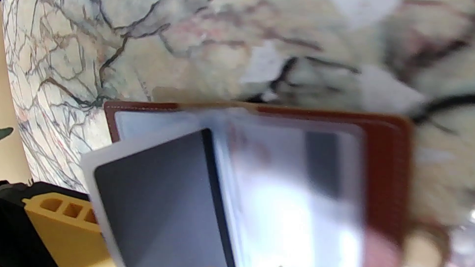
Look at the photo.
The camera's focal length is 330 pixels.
- Compared with the spot now at the image centre, does the card holder near (388, 155) slip out of the picture earlier or later when the camera turns left?
[A] later [B] earlier
- B
- Is the card holder near (388, 155) closer to the right or left edge of the photo?
[A] right [B] left
- A
